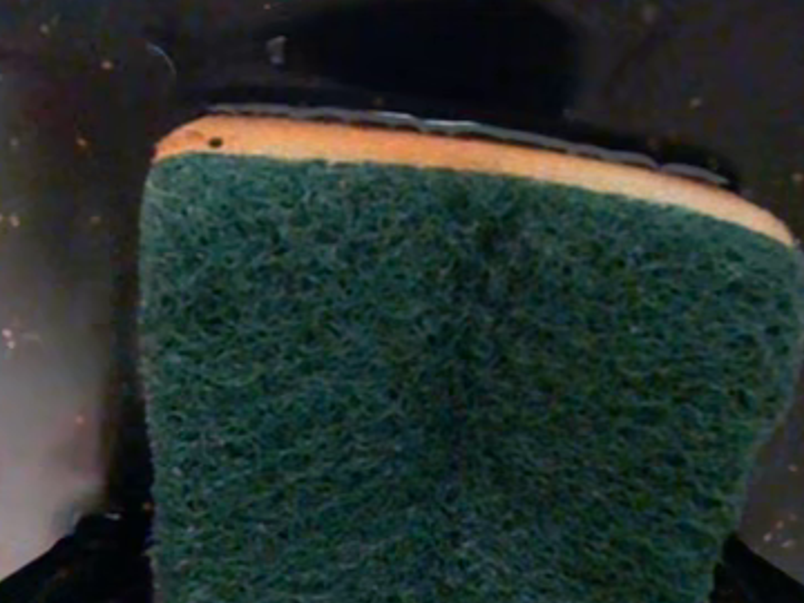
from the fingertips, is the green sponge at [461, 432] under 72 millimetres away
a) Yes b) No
a
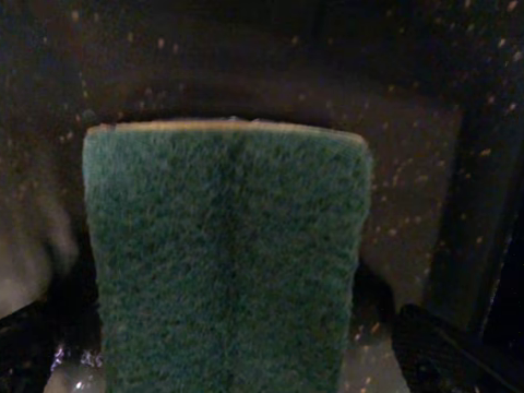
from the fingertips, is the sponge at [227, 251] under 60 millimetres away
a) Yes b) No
a
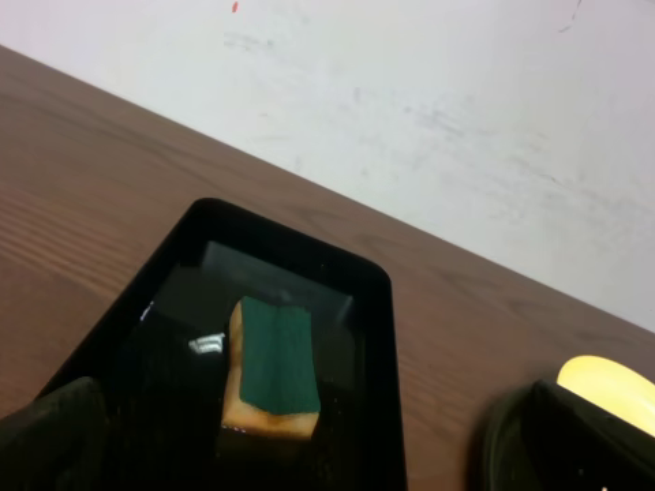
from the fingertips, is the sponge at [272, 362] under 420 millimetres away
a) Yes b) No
a
